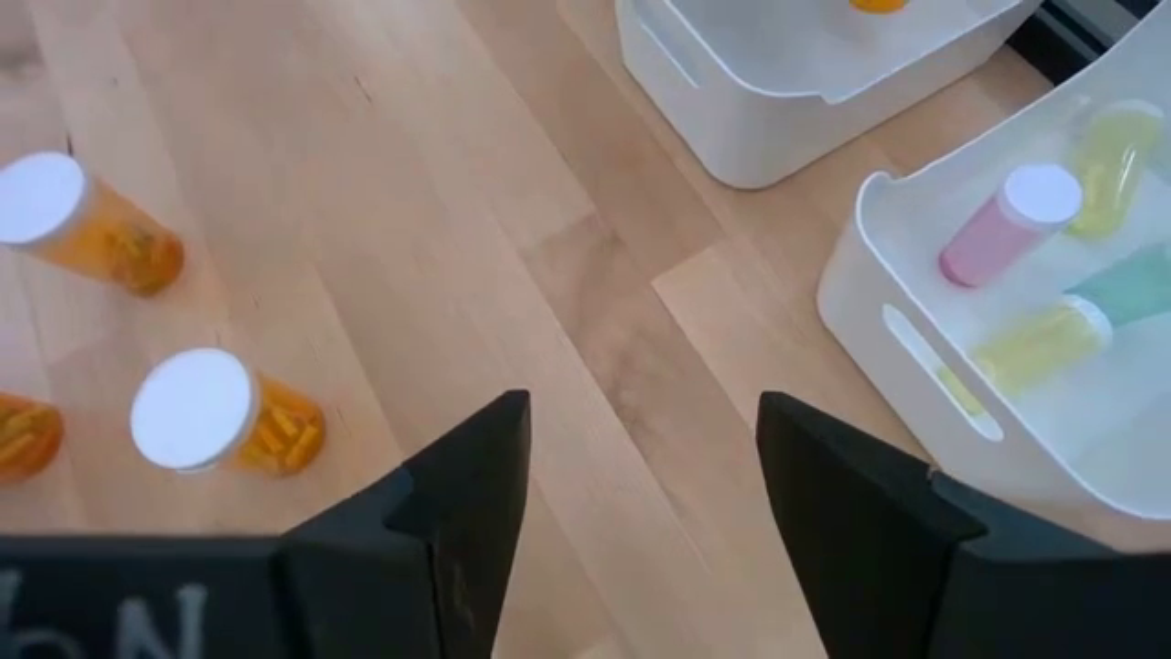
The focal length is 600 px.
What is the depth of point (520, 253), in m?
0.310
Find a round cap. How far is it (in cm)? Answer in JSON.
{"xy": [42, 180], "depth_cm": 26.4}
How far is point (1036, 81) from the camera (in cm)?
32.0
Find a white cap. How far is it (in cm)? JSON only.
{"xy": [196, 401], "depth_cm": 21.9}
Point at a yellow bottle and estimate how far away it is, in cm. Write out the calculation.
Position in the image: (1124, 130)
Edge pixels: (1079, 235), (1137, 100)
Apparent size = √((1137 − 1079)² + (235 − 100)²) = 147 px
Real size ≈ 6.7 cm
Distance from the camera = focal length × real size ÷ apparent size = 600 × 6.7 ÷ 147 = 27.3 cm
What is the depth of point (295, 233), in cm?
32.7
